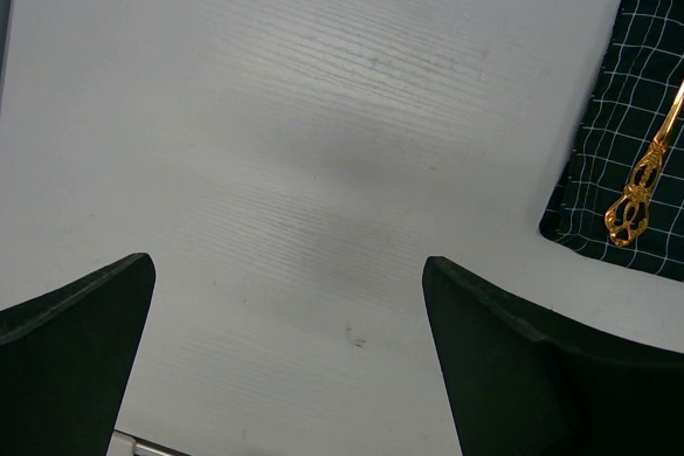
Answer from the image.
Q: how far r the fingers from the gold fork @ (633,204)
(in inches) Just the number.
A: 9.0
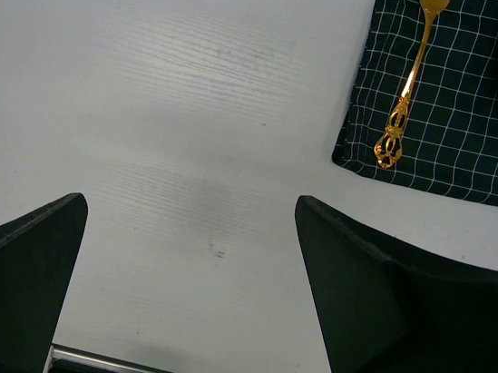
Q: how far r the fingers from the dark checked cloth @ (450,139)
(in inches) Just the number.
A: 11.0
